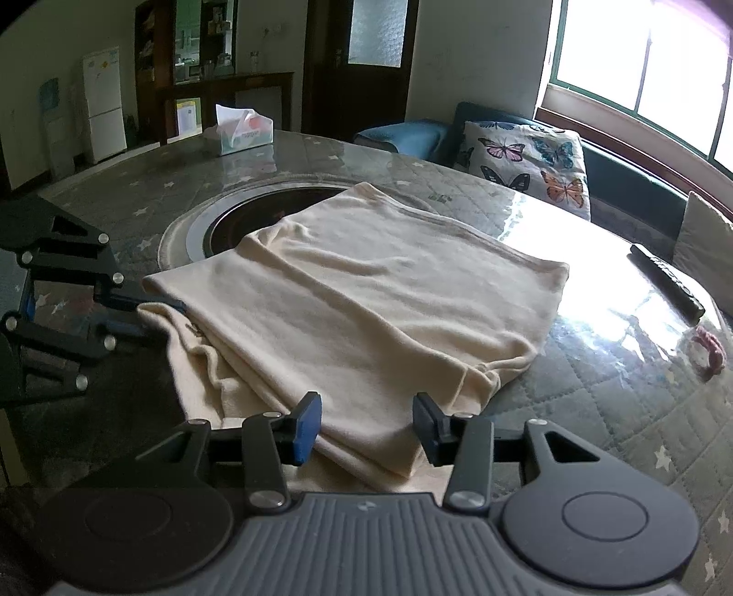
(1) How much further from the camera does the spot at pixel (489, 273) appear to be than the spot at pixel (210, 323)? Report lengths in cm.
Solution: about 12.4 centimetres
(2) How far apart are the spot at pixel (396, 348) and the spot at pixel (144, 107) in real space, point to point? Report lengths in cm.
Solution: about 535.8 centimetres
(3) What distance is the spot at pixel (396, 348) from the camera at? Report lengths in cm.
Solution: about 19.9 centimetres
(4) As seen in the photo, which lies farther from the camera: the spot at pixel (430, 95) or the spot at pixel (144, 107)?
Solution: the spot at pixel (144, 107)
(5) What's the spatial distance between the spot at pixel (266, 250) and the spot at pixel (210, 323)? Report lengths in cm.
Solution: about 10.6 centimetres
